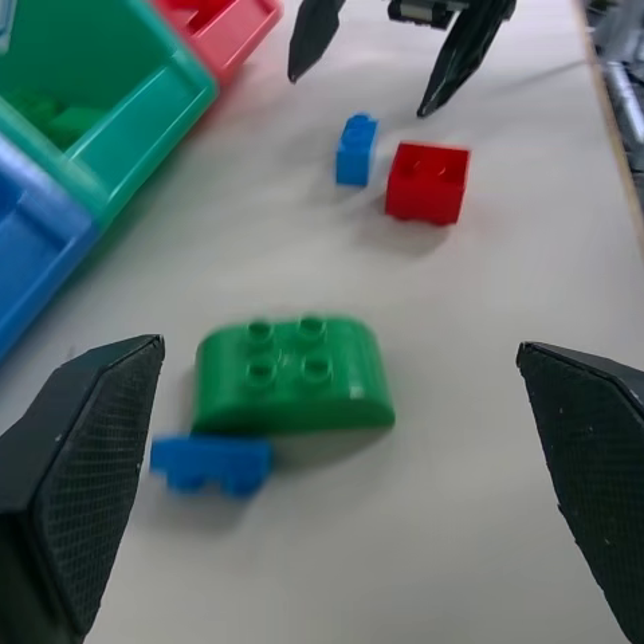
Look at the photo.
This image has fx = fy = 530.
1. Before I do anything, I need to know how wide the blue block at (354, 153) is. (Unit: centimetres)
Around 1.6 centimetres across.
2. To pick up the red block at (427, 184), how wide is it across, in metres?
Maybe 0.031 metres.
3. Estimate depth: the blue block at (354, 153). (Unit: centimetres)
Roughly 24.0 centimetres.
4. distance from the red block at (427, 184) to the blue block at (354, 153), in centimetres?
I'd say 4.1 centimetres.
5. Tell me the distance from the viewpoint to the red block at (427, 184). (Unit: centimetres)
Approximately 21.7 centimetres.
